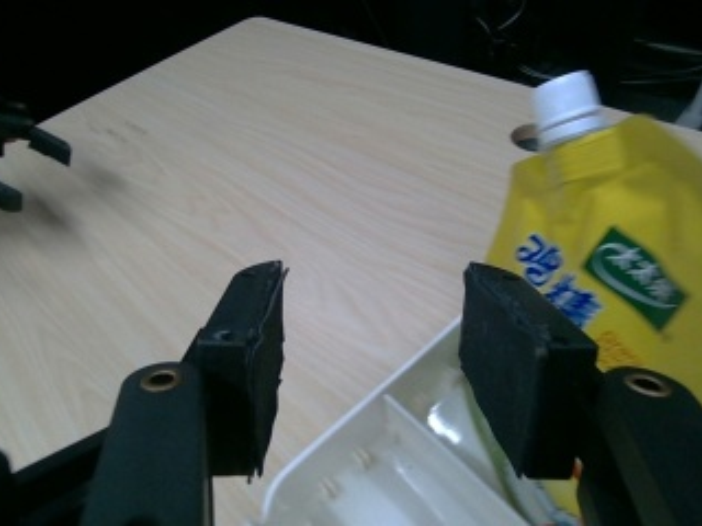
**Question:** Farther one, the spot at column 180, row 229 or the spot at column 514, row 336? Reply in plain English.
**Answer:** Farther: the spot at column 180, row 229

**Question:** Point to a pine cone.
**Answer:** I don't see a pine cone.

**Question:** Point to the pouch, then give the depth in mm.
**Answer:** column 652, row 286, 152 millimeters

